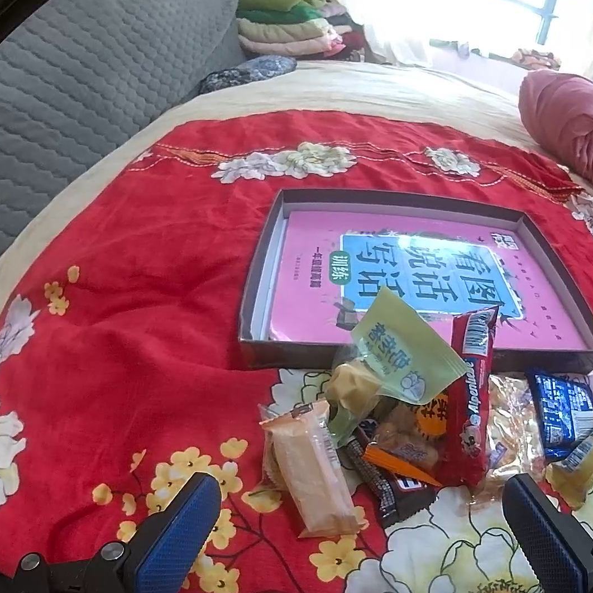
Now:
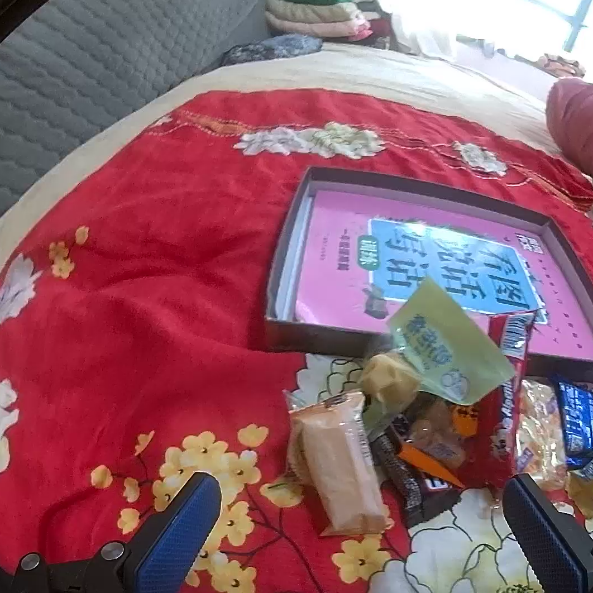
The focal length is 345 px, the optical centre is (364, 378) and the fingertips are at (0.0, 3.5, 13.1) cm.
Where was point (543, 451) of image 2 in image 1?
[518, 445]
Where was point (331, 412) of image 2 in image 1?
[298, 421]
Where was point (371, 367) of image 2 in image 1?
[335, 377]
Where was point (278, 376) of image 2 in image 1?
[255, 392]
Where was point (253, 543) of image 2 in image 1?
[236, 546]
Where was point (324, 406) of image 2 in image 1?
[291, 416]
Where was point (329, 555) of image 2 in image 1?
[307, 556]
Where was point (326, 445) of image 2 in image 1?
[294, 452]
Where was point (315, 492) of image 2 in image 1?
[290, 496]
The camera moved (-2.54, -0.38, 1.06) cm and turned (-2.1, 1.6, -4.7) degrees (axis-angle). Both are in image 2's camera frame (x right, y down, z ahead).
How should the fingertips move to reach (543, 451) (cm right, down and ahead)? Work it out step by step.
Match in image 1: (518, 445)
Lens distortion: too large to triangulate
Depth by eye ≈ 19.6 cm
Right of the camera ≈ 11.4 cm
Down from the camera ≈ 4.7 cm
From the fingertips = (right, down, depth) - fingertips = (11.4, 4.7, 19.6) - (0.0, 3.5, 13.1) = (11.4, 1.2, 6.5) cm
Between the fingers? no
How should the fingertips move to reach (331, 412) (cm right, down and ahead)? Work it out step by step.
Match in image 1: (298, 421)
Lens distortion: small
Without the rotation = (298, 421) rotated by (2.1, -1.6, 4.7) degrees = (285, 402)
Disparity in x = 285 - 331 = -46 px
Pixels from centre = 285 - 364 = -79 px
Depth = (focal length * move right - pixels from centre * move ahead) / disparity = (345 * (-2.54) - (-79) * 1.06) / (-46) = (-876.3 - (-83.74)) / (-46) = -792.56 / (-46) = 17.2 cm
Right of the camera = (x - centre x) * depth / focal length = (331 - 364) * 17.2 / 345 = -1.6 cm
Down from the camera = (y - centre y) * depth / focal length = (412 - 378) * 17.2 / 345 = 1.7 cm
From the fingertips = (right, down, depth) - fingertips = (-1.6, 1.7, 17.2) - (0.0, 3.5, 13.1) = (-1.6, -1.8, 4.1) cm
Between the fingers? no
